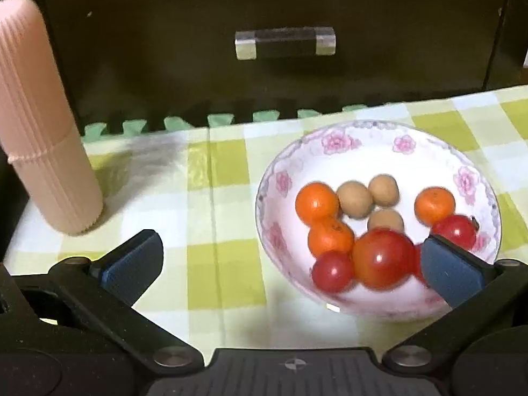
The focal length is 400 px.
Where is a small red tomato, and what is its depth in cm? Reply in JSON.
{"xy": [333, 273], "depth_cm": 23.6}
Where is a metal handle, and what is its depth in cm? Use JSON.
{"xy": [294, 42], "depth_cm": 34.4}
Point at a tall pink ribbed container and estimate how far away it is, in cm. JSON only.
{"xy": [7, 51], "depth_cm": 18.1}
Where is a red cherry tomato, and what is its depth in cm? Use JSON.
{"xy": [383, 255], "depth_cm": 23.8}
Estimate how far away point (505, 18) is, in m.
0.36
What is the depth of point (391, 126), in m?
0.34
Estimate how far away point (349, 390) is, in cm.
5.3
